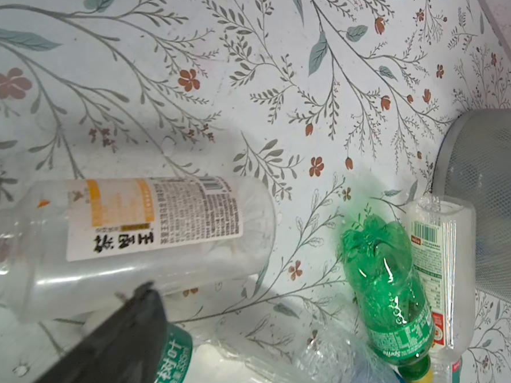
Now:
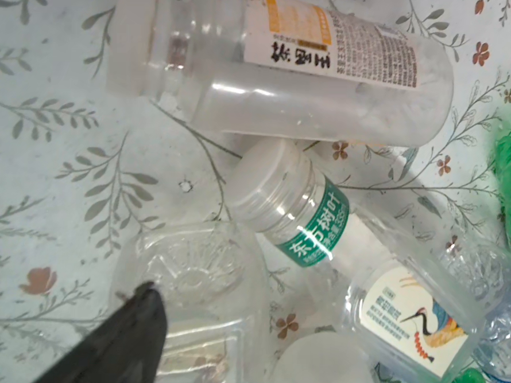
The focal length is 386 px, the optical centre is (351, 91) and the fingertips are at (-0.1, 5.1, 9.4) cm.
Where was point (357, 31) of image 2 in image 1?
[181, 199]
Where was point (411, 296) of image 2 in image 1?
out of view
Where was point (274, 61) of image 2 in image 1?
[98, 252]
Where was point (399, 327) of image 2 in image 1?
out of view
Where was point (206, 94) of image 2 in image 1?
[32, 291]
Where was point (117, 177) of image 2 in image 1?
out of view
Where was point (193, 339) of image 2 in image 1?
out of view
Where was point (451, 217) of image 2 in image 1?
[309, 314]
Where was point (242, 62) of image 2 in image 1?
[65, 262]
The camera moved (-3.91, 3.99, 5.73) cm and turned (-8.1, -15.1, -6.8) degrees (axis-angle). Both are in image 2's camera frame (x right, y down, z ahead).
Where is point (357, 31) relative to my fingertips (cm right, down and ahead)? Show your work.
In image 1: (181, 199)
Lens distortion: small, but non-square pixels can throw off triangulation
Depth ≈ 16.8 cm
Right of the camera ≈ 0.2 cm
Down from the camera ≈ -2.4 cm
Offset = (right, down, depth) - fingertips = (0.2, -2.4, 16.8) - (-0.1, 5.1, 9.4) = (0.3, -7.5, 7.4) cm
Between the fingers? no
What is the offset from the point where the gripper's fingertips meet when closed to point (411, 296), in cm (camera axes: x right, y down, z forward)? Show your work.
In image 1: out of view, so can't triangulate
Depth ≈ 19.3 cm
Right of the camera ≈ 3.0 cm
Down from the camera ≈ 9.7 cm
Offset = (right, down, depth) - fingertips = (3.0, 9.7, 19.3) - (-0.1, 5.1, 9.4) = (3.1, 4.6, 9.9) cm
Between the fingers? no
